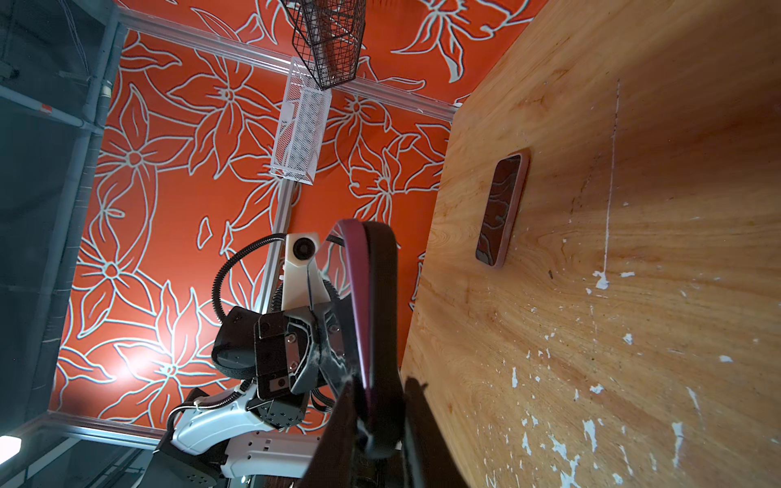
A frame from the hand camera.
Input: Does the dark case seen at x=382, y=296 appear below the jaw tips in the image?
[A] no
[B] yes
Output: [A]
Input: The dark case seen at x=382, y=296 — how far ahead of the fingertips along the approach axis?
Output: 9 millimetres
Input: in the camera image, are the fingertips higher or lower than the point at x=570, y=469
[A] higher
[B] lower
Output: [A]
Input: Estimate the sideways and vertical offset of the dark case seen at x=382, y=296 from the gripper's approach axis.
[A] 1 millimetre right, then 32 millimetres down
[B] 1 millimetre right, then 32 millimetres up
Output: [B]
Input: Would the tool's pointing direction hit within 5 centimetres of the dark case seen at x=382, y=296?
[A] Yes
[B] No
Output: [A]
